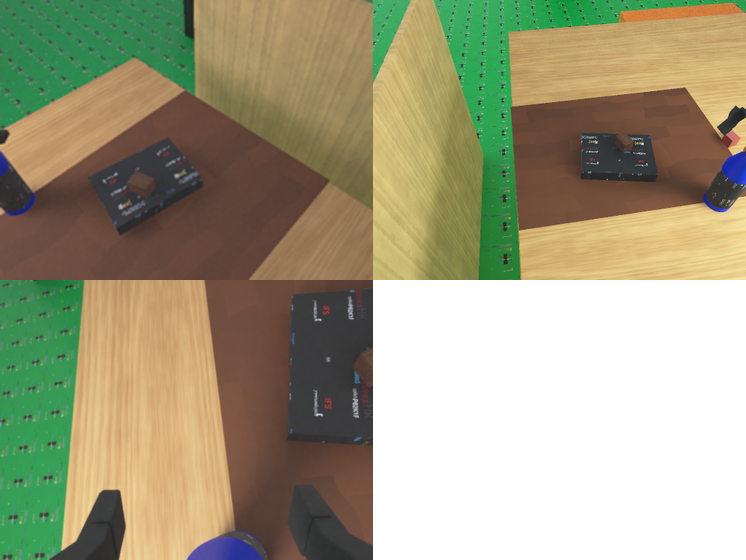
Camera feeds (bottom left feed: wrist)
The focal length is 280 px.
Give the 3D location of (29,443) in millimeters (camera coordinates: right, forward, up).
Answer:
(-763, 1359, -112)

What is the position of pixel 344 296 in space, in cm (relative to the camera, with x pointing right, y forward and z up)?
(18.4, 32.6, 14.4)

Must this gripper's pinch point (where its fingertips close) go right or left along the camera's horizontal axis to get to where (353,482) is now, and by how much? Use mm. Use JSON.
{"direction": "right", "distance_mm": 164}

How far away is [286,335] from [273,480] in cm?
18.8

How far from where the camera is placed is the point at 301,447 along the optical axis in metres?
0.314

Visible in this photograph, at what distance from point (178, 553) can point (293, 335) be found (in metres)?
0.280

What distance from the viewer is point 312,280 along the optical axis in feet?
1.245

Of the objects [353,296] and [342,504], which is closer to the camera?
[342,504]

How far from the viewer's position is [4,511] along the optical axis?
1.269 m

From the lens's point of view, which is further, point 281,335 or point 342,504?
point 281,335

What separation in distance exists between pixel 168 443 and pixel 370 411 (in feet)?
0.733

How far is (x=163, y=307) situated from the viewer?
429mm

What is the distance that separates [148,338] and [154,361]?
0.041 metres

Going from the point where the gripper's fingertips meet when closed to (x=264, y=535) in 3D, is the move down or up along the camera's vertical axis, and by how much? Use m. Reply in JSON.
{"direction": "down", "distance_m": 0.083}

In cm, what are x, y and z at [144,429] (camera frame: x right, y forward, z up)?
(-5.5, 37.0, -1.2)

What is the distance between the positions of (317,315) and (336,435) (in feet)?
0.476

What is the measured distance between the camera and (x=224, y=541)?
0.593ft

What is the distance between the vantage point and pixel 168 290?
438mm

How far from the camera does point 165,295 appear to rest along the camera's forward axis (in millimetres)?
436

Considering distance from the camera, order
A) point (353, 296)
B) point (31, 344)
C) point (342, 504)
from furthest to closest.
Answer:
point (31, 344), point (353, 296), point (342, 504)

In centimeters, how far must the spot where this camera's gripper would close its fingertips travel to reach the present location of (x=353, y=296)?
32.6

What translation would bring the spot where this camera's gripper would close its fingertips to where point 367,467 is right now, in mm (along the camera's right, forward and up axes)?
(179, 167, -11)

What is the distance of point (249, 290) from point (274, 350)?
0.106 m

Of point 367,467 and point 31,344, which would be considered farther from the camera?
point 31,344

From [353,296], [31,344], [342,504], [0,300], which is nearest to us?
[342,504]

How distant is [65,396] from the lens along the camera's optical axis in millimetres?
1396

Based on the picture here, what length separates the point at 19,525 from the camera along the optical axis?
1.230m
